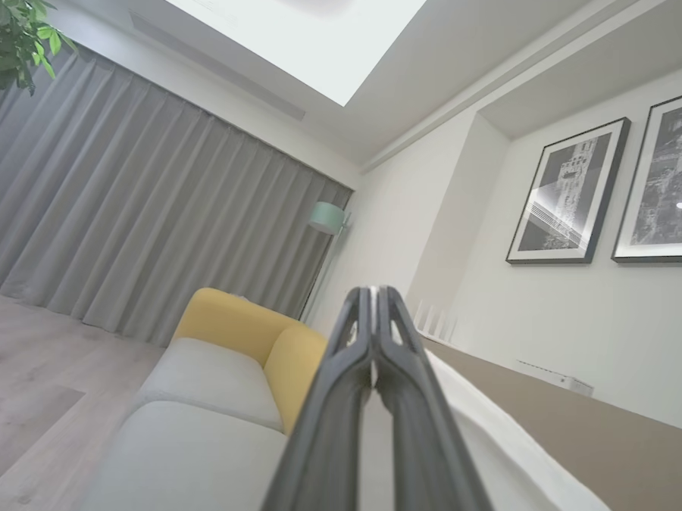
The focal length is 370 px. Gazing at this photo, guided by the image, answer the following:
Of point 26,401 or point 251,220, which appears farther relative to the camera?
point 251,220

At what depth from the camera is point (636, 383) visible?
0.95m

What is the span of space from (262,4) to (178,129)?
151.6 centimetres

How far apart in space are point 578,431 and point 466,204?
136.2cm

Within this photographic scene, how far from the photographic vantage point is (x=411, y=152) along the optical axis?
270.8 cm

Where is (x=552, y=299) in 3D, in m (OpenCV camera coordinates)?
(0.804, 0.167, 1.344)

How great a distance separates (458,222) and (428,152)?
0.69 m

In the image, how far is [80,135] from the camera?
3.17 m

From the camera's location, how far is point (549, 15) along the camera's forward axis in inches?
63.85

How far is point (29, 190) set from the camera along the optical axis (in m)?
3.05

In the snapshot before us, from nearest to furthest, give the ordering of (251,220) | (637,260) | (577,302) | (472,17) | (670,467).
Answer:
(670,467)
(637,260)
(577,302)
(472,17)
(251,220)

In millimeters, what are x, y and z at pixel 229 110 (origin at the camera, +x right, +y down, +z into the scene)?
(-1015, -1331, 3496)

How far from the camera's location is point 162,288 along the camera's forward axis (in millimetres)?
3291

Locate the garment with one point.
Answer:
(514, 462)

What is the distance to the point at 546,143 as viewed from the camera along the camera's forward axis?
177.4cm

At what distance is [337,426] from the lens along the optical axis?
0.06 metres

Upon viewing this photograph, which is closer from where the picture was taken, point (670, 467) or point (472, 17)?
point (670, 467)

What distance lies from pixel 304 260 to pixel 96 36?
8.420 feet

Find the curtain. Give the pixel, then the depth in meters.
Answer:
(112, 205), 3.203 meters
